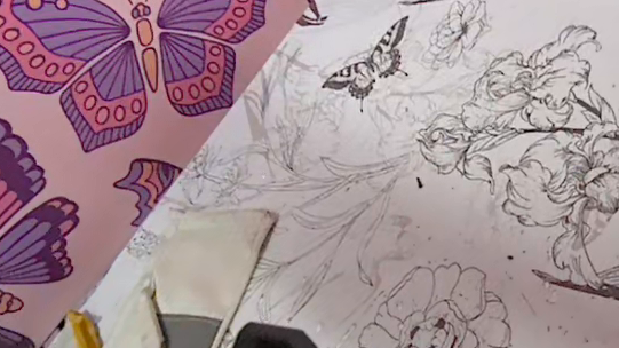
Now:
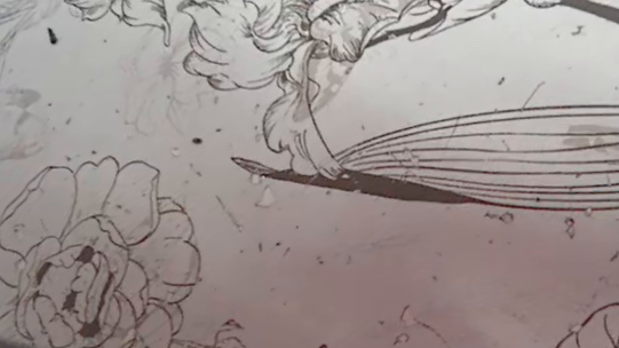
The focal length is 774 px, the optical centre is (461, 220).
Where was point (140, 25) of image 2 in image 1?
[474, 179]
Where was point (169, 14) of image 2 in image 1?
[494, 173]
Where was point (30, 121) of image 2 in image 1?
[405, 237]
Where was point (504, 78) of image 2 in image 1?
out of view
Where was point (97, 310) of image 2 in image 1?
out of view
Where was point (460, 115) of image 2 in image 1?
out of view
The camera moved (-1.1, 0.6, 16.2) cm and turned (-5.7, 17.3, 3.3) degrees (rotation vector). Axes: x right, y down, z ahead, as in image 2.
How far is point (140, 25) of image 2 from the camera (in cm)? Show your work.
In image 1: (474, 179)
Lens distortion: small, but non-square pixels can throw off triangulation
Estimated depth: about 32.9 cm
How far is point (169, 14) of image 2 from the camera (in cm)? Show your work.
In image 1: (494, 173)
Lens distortion: small, but non-square pixels can throw off triangulation
Estimated depth: about 32.6 cm
